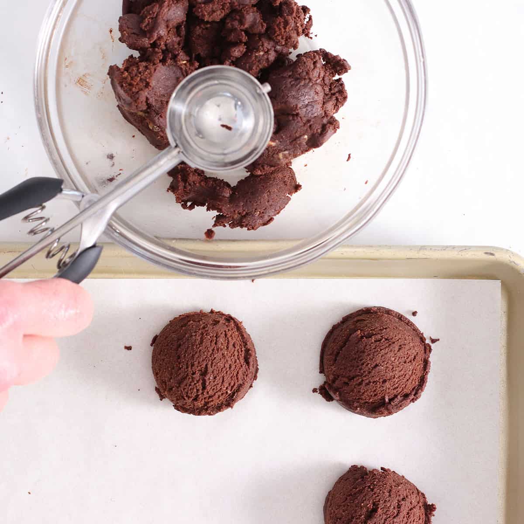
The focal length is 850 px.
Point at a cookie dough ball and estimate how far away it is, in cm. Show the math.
Position in the image: (374, 362)
Endpoints: (320, 388), (428, 344)
Size in pixels = sqrt((428 - 320)**2 + (388 - 344)**2) = 117 px
Actual size ~ 5.9 cm
Depth = focal length * actual size / size in pixels = 850 * 5.9 / 117 = 42.9 cm
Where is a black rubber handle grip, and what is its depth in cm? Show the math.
Position in the image: (81, 265)
Endpoints: (55, 277), (101, 248)
Size in pixels = sqrt((101 - 55)**2 + (277 - 248)**2) = 54 px
Actual size ~ 2.3 cm
Depth = focal length * actual size / size in pixels = 850 * 2.3 / 54 = 36.2 cm
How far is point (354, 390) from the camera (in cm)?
42.4
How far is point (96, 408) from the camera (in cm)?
43.6
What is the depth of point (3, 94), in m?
0.431
